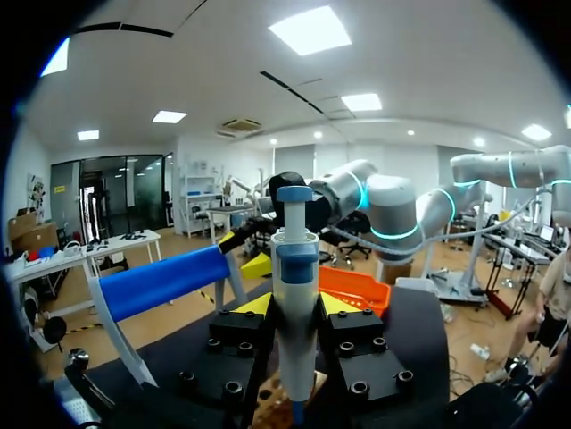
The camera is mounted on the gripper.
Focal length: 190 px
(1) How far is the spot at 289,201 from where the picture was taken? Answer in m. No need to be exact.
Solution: 0.1 meters.
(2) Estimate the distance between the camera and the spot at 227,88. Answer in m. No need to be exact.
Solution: 2.1 meters.
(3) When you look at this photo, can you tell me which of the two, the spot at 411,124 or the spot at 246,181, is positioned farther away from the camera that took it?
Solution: The spot at 246,181.
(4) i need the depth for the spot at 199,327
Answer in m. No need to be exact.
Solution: 0.4 meters.
